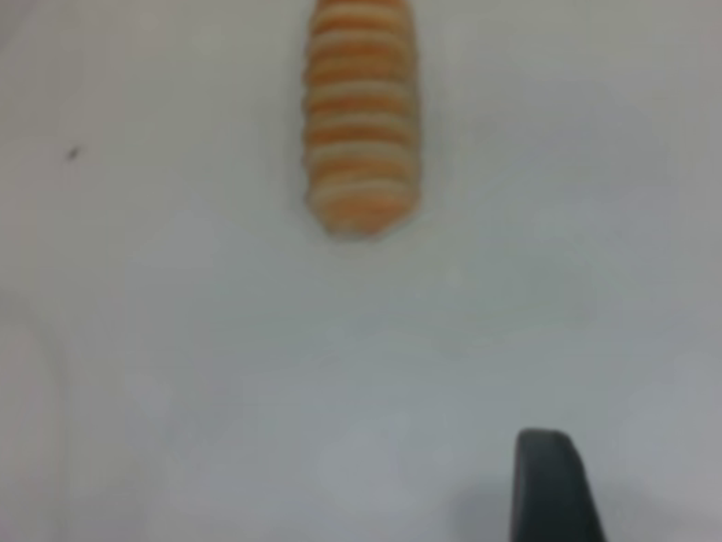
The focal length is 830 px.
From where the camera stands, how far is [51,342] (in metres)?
0.453

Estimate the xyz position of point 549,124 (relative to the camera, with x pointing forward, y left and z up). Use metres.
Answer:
(0.476, -0.108, 0.084)

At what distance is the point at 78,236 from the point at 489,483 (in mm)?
259

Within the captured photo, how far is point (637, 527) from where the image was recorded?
0.415 m

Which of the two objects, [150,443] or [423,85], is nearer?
[150,443]

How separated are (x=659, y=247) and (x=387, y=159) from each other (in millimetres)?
157

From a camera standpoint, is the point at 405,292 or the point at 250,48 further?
the point at 250,48

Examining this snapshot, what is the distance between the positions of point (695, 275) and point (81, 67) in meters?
0.367

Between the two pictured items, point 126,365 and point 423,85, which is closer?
point 126,365

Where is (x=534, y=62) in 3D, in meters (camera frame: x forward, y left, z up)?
(0.487, -0.101, 0.122)

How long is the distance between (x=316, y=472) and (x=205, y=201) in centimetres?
16.3

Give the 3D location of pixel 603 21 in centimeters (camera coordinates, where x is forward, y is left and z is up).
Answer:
(49.3, -14.2, 14.7)

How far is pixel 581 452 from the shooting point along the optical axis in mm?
426

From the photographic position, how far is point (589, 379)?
1.430ft

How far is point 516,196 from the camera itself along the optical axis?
1.527 feet

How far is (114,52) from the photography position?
1.639ft

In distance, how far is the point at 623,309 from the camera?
0.445m

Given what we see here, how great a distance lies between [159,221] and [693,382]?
0.300 m

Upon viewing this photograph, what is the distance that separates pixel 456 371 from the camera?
0.440 metres

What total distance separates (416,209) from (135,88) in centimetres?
17.9

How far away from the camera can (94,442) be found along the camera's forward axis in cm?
43.8
